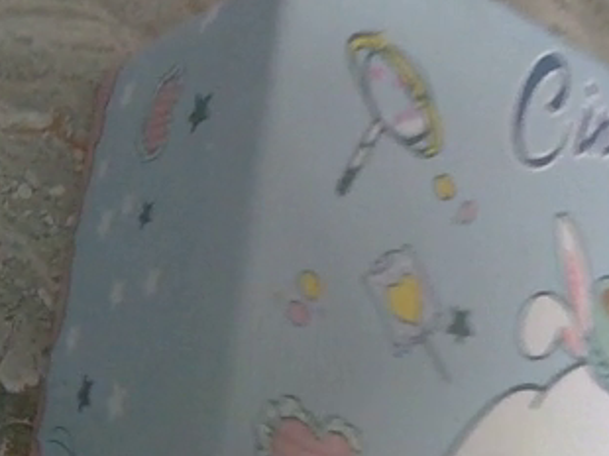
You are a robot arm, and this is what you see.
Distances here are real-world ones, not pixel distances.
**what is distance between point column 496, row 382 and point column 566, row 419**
2.0 centimeters

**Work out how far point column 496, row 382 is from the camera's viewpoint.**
12.6 centimeters

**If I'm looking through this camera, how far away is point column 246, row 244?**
10.1 centimeters

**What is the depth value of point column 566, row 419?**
13.6 centimeters

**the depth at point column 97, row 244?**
14.9 centimeters

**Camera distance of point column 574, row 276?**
14.0 centimeters

